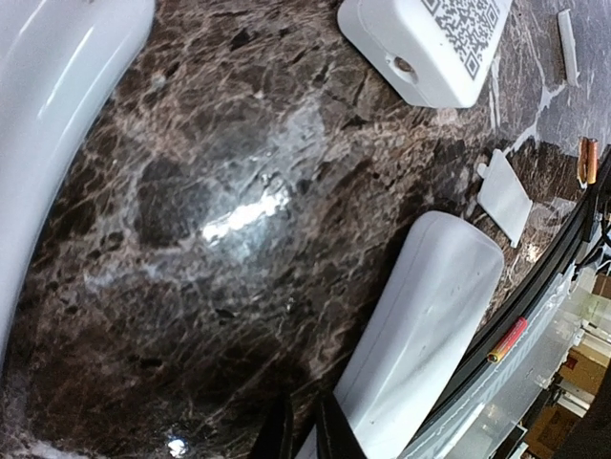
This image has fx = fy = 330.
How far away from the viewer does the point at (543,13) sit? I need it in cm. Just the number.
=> 11.6
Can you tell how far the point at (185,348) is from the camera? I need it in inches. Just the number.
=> 2.8
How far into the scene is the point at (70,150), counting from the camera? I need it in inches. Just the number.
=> 1.4
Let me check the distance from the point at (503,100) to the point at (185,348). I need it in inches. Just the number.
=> 5.6
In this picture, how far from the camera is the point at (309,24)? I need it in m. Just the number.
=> 0.062
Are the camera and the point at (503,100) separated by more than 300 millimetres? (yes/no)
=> no
